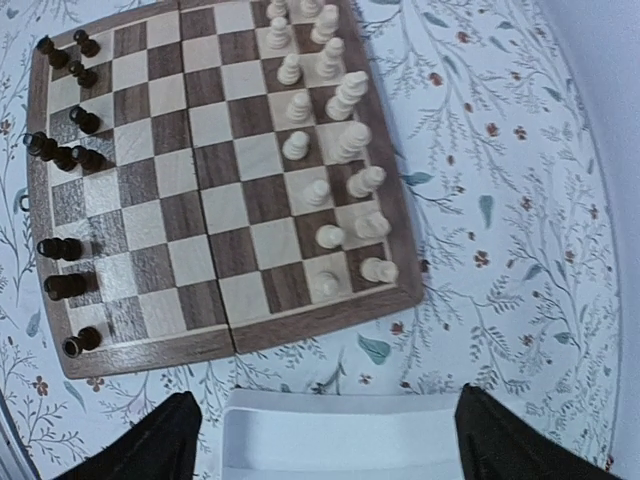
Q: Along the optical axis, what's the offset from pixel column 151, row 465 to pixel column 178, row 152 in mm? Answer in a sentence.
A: It's 149 millimeters farther away.
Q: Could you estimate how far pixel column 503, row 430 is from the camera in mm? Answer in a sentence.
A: The camera is 68 millimeters from pixel column 503, row 430.
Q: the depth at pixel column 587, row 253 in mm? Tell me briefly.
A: 315 millimeters, roughly.
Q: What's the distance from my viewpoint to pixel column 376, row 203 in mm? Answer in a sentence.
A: Its depth is about 242 millimeters.
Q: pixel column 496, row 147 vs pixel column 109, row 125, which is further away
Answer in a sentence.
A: Pixel column 496, row 147 lies farther out.
